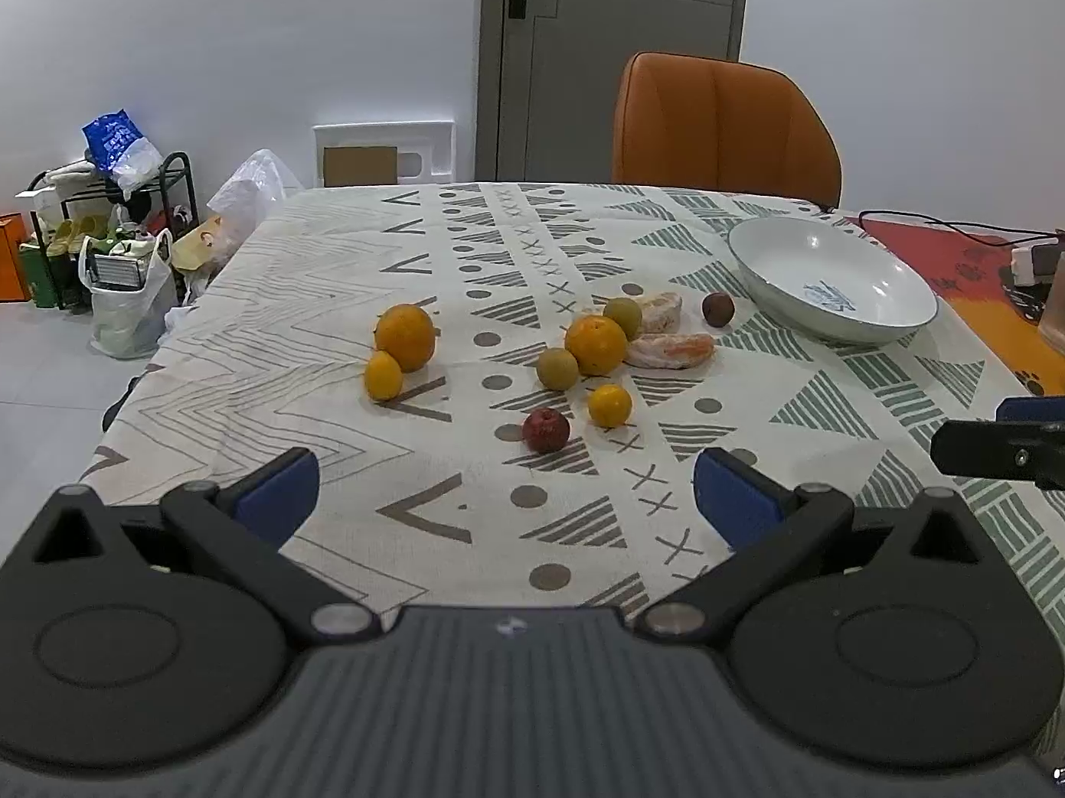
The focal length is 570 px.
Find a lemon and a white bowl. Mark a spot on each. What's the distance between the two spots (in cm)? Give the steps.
Lemon: at (384, 378), depth ≈ 32.5 cm
White bowl: at (835, 285), depth ≈ 48.6 cm
Offset across the image ≈ 39.3 cm
Depth offset = 48.6 - 32.5 = 16.1 cm
Distance = sqrt(offset across the image^2 + depth offset^2) = sqrt(39.3^2 + 16.1^2) = 42.5 cm
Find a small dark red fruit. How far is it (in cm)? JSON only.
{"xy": [716, 308], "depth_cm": 41.4}
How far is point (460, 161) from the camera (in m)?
1.840
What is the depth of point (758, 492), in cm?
10.3
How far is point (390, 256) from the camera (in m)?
0.489
